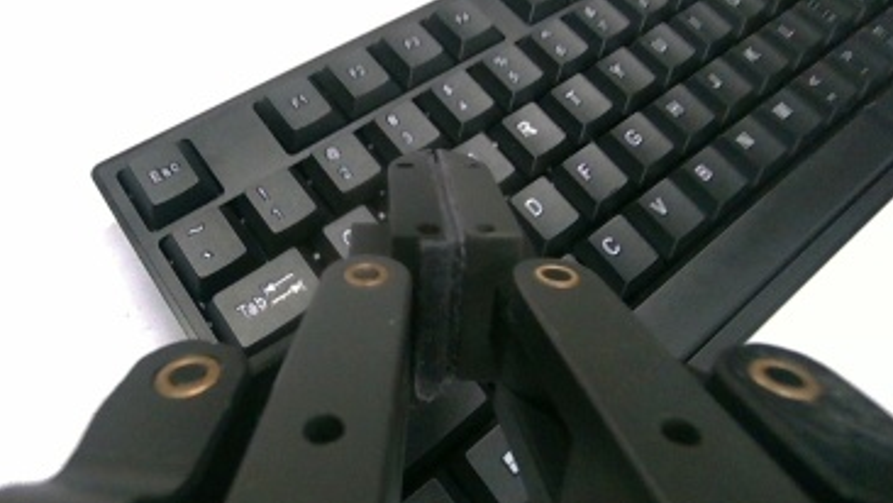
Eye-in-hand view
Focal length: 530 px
the Tab key span across: 1.4 cm
